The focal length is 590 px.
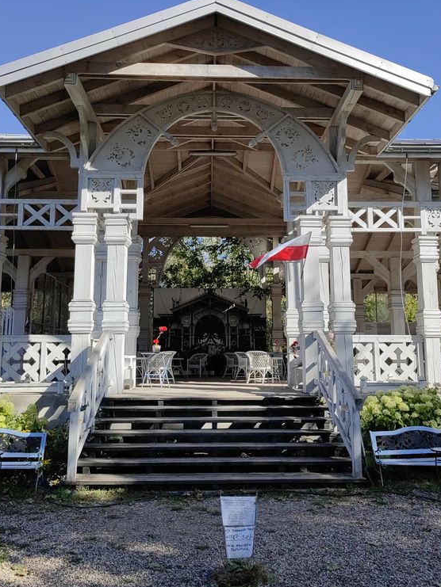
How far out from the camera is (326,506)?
19.6ft

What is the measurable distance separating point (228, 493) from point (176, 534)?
1460mm

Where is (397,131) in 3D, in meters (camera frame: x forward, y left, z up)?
(8.87, -2.71, 2.48)

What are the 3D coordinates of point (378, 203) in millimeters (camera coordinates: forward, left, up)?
(9711, -2632, 1505)

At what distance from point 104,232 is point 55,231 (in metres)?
5.31

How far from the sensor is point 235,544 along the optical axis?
3.68 m

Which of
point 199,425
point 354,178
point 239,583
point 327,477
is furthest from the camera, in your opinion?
point 354,178

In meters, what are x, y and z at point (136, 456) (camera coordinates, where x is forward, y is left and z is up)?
(7.36, 1.03, -2.01)

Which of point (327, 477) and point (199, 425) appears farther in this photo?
point (199, 425)

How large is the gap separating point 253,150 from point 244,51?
402cm

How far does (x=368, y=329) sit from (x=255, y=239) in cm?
528

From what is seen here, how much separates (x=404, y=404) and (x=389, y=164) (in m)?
4.57

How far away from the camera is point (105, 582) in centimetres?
396

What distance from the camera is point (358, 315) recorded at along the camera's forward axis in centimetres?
1796

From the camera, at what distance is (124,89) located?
920cm

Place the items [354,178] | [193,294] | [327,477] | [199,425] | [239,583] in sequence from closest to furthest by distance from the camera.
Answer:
[239,583]
[327,477]
[199,425]
[354,178]
[193,294]

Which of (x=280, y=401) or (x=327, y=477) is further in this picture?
(x=280, y=401)

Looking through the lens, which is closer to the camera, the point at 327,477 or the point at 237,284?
the point at 327,477

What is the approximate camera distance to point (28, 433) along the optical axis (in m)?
6.88

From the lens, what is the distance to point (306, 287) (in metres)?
8.92

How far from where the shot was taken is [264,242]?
58.9 feet

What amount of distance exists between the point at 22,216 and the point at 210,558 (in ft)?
22.3

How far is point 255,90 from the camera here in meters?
9.24
